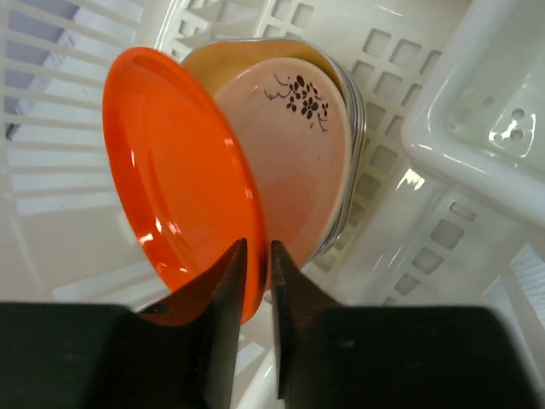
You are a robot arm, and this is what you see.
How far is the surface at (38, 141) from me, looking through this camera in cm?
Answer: The surface at (38, 141) has a depth from the camera of 29.8 cm.
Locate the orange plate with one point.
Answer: (178, 179)
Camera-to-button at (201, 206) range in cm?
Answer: There isn't a button in this view.
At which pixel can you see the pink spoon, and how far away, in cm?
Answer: I can't tell, because I don't see any pink spoon.
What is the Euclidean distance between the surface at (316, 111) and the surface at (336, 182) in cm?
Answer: The distance separating the surface at (316, 111) and the surface at (336, 182) is roughly 4.4 cm.
